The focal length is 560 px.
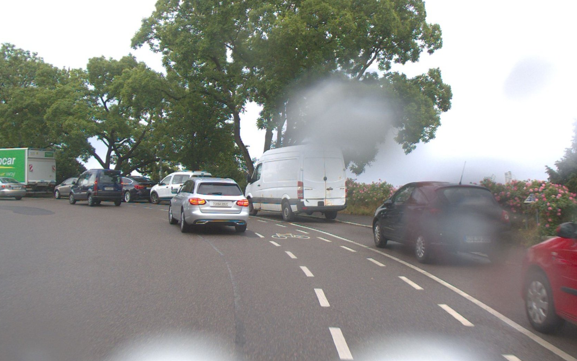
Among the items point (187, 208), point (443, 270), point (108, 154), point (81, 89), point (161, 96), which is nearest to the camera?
point (443, 270)

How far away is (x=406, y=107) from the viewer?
26607 millimetres

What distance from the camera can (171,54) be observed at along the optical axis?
29701 millimetres

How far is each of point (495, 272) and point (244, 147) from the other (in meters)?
25.1

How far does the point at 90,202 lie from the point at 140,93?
630 cm

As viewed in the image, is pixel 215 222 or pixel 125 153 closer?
pixel 215 222

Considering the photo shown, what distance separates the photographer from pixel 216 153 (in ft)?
124

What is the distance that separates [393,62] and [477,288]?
82.2ft

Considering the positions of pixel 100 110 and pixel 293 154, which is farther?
pixel 100 110

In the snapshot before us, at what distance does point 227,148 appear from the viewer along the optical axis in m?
39.0

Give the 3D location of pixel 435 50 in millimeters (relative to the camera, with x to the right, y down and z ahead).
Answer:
(7569, -6386, 28815)

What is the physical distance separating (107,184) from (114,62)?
1623cm

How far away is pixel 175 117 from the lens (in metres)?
44.0

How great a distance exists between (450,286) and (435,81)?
2404cm

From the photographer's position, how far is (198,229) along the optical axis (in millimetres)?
14350

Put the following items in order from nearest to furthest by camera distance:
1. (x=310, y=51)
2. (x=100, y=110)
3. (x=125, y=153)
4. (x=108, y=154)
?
1. (x=310, y=51)
2. (x=100, y=110)
3. (x=108, y=154)
4. (x=125, y=153)

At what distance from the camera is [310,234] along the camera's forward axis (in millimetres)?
15512

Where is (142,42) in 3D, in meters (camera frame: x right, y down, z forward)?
(-8.45, -7.58, 32.32)

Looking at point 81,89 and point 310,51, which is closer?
point 310,51

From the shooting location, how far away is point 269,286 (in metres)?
7.69

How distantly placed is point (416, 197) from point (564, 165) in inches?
511

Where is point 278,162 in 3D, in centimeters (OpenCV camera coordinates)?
(-37, -63, 2107)

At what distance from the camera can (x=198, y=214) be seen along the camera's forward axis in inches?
555
